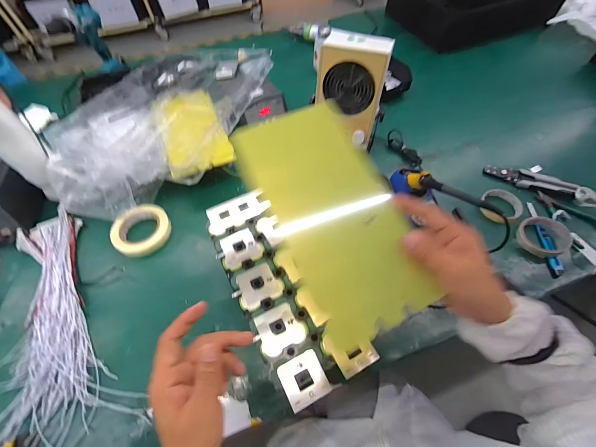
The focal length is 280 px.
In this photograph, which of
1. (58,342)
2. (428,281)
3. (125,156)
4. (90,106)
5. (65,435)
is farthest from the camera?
(90,106)

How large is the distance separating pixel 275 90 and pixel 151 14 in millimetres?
2235

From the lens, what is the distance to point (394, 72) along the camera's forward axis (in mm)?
829

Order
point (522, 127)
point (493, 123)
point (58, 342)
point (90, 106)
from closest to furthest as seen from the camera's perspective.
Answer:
point (58, 342)
point (90, 106)
point (522, 127)
point (493, 123)

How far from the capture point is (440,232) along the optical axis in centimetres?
28.9

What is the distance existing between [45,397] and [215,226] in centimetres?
37.1

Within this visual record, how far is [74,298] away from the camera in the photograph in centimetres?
51.0

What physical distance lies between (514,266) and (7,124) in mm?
1005

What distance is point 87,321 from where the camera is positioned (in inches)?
20.02

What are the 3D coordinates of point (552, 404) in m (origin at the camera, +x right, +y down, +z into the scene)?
(0.296, 0.210, 0.321)

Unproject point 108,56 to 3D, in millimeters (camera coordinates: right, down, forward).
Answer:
(-602, -531, 880)

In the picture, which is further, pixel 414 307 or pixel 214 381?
pixel 414 307

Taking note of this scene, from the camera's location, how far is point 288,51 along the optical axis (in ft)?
3.186

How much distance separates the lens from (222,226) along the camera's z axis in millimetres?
454

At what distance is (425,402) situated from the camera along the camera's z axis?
0.539 metres

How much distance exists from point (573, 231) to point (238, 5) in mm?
2663

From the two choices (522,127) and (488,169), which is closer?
(488,169)

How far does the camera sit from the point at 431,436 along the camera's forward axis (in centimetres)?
46.2

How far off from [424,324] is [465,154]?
0.446 meters

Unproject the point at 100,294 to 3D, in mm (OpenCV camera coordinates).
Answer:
(-394, 142, 551)

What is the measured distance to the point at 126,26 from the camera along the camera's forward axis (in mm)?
2143

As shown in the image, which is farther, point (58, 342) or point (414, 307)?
point (58, 342)

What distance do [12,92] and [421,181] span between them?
116.9 centimetres
